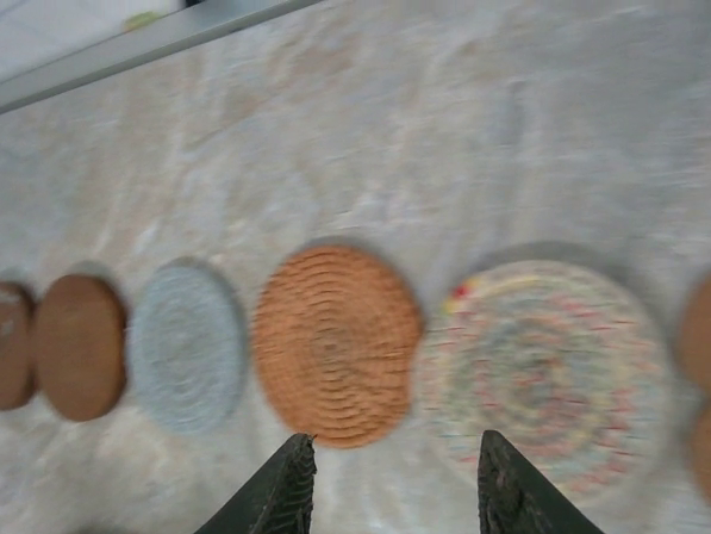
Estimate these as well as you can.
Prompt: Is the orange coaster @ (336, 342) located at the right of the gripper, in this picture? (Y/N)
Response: N

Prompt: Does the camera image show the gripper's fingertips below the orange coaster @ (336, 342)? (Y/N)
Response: Y

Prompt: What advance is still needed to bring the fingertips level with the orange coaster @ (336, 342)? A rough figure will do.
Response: 14 centimetres

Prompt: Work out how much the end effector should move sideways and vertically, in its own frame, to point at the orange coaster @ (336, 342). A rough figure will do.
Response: left by 3 centimetres, down by 6 centimetres

